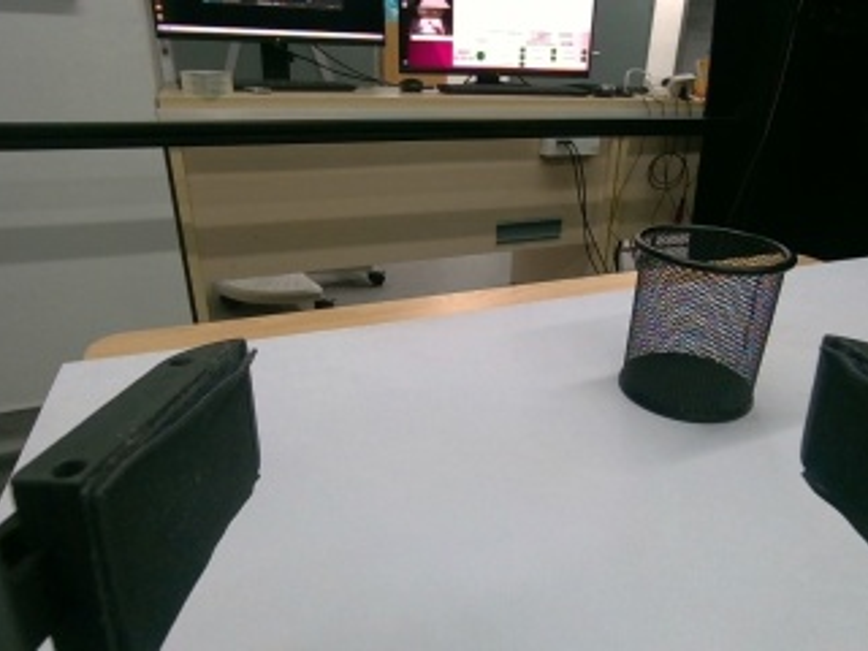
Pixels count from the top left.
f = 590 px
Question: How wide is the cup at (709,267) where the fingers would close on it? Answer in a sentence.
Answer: The real width of the cup at (709,267) is roughly 0.075 metres.

